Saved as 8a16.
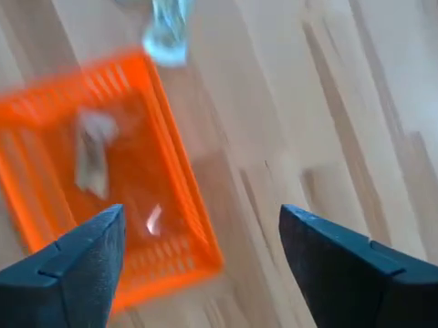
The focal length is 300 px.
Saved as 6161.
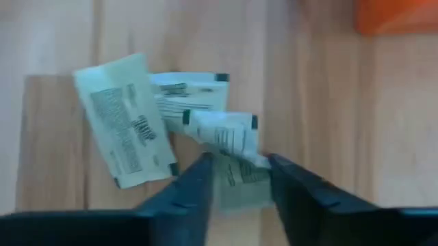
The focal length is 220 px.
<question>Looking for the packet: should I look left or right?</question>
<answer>Left</answer>
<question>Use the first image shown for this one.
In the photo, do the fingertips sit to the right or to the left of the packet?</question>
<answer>Right</answer>
